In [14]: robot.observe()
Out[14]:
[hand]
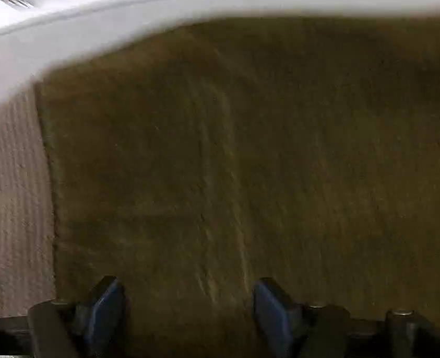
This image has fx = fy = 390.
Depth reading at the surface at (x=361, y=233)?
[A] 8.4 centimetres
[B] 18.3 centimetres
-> [B]
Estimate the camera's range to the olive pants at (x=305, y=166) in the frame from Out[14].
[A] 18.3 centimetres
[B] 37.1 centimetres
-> [A]
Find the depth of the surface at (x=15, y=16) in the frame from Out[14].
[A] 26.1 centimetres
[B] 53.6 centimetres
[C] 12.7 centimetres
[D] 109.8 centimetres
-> [A]
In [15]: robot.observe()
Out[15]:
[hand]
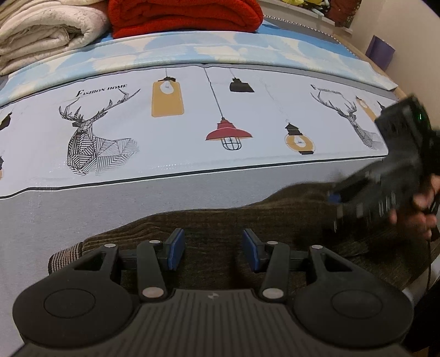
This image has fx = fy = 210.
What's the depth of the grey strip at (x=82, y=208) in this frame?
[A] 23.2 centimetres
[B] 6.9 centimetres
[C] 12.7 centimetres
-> [A]
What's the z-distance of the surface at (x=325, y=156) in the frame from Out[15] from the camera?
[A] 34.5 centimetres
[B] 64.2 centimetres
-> [A]
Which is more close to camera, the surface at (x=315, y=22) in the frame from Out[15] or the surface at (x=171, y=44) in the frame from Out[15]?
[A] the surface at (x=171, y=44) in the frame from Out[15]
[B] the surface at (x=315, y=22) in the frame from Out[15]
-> [A]
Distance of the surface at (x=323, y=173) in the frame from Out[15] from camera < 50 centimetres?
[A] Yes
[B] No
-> [A]
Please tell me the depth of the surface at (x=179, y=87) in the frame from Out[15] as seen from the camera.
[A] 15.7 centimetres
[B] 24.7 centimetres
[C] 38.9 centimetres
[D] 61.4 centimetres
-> [C]
